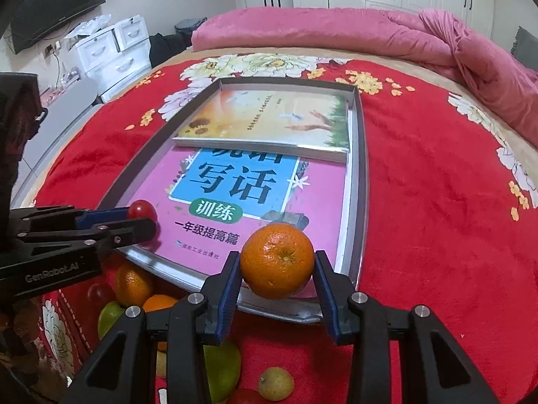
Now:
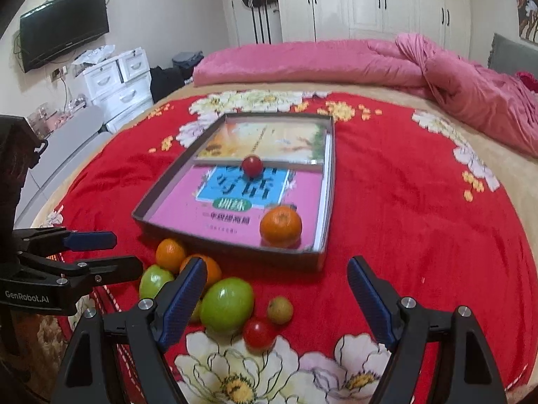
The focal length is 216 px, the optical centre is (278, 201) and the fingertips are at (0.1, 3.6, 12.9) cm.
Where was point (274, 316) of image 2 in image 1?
[267, 392]
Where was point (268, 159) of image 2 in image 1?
[270, 142]
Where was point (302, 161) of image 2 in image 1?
[317, 146]
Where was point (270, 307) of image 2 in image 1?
[262, 381]
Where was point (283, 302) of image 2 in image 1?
[281, 374]
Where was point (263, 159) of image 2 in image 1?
[264, 140]
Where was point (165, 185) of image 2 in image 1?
[136, 175]
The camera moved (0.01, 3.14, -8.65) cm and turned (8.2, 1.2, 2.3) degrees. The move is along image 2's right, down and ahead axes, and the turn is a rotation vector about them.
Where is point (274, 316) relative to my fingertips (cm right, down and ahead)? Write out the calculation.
Same point in image 1: (267, 392)
Lens distortion: too large to triangulate
Estimated depth ≈ 15.8 cm
Right of the camera ≈ -0.3 cm
Down from the camera ≈ 9.4 cm
From the fingertips = (right, down, depth) − fingertips = (-0.3, 9.4, 15.8) − (0.1, 3.6, 12.9) = (-0.4, 5.8, 2.9) cm
Between the fingers? no
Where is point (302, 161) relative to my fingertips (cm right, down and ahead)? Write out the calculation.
Same point in image 1: (317, 146)
Lens distortion: small
With the camera's turn undone = (317, 146) rotated by (-8.2, -1.2, -2.3) degrees = (310, 177)
Parallax in y = 177 − 161 = 16 px
Pixels from centre = 177 − 201 = -24 px
Depth = (focal length × move down − pixels from centre × move ahead) / parallax = (216 × 3.14 − (-24) × (-8.65)) / 16 = (678.24 − 207.6) / 16 = 470.64 / 16 = 29.4 cm
Right of the camera = (x − centre x) × depth / focal length = (302 − 278) × 29.4 / 216 = 3.3 cm
Down from the camera = (y − centre y) × depth / focal length = (161 − 201) × 29.4 / 216 = -5.4 cm
From the fingertips = (right, down, depth) − fingertips = (3.3, -5.4, 29.4) − (0.1, 3.6, 12.9) = (3.2, -9.0, 16.5) cm
Between the fingers? no
